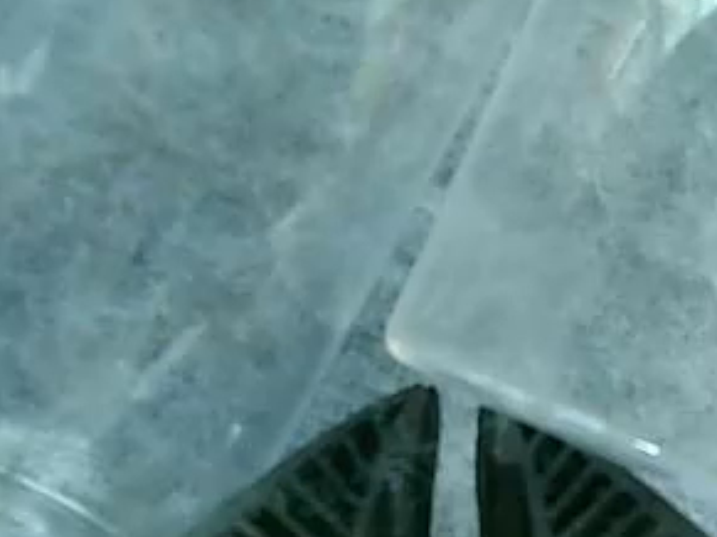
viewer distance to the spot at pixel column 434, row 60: 0.13 m
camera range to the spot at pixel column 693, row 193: 0.13 m
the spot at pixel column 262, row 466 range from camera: 0.13 m
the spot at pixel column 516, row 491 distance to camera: 0.11 m
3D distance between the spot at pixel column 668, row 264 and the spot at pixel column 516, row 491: 0.04 m
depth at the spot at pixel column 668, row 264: 0.13 m
